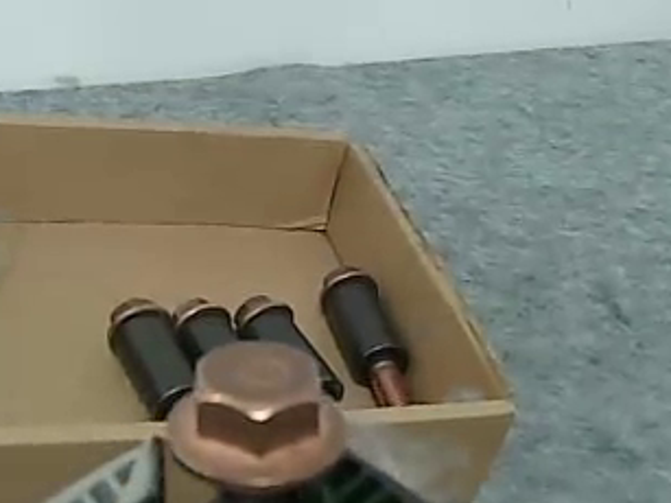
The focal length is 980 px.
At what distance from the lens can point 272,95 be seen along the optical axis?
483 millimetres

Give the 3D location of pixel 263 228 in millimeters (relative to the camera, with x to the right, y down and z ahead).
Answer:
(-28, -9, 375)

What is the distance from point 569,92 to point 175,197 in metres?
0.28

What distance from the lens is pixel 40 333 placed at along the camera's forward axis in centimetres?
30.3

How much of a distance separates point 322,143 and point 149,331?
0.11m

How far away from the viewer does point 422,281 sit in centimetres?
30.9

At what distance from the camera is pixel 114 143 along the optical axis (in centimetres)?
33.4

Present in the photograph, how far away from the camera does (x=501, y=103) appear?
519 millimetres

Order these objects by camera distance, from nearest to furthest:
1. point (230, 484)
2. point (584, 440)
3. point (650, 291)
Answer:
point (230, 484)
point (584, 440)
point (650, 291)

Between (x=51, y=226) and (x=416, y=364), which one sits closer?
(x=416, y=364)

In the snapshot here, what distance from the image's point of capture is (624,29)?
676mm

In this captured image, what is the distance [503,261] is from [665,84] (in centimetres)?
24.4

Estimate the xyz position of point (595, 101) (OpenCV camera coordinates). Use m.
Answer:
(0.138, -0.079, 0.543)

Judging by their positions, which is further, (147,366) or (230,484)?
(147,366)

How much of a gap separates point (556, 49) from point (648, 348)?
0.920 feet

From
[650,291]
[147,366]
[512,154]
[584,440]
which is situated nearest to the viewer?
[147,366]

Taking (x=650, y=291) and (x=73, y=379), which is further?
(x=650, y=291)

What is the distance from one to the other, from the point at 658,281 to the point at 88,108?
10.01 inches

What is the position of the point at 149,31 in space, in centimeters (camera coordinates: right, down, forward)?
(-9.0, -10.6, 48.0)

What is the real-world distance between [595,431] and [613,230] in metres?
0.13

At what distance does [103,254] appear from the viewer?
0.34 m

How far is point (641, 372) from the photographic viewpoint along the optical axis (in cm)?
34.9

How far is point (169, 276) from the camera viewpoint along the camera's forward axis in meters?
0.34
